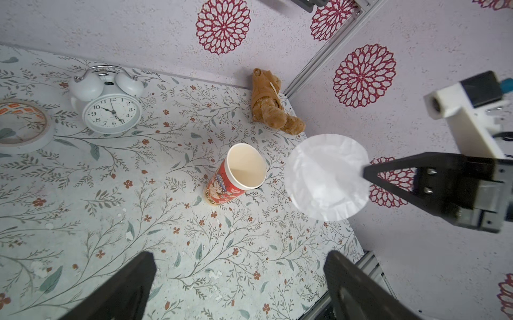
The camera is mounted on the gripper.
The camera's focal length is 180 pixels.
To put the white alarm clock at the image centre by turning the camera, should the camera turn right or left?
Left
Which half of the picture (right or left) would you mask so that the white alarm clock stays visible?
Right
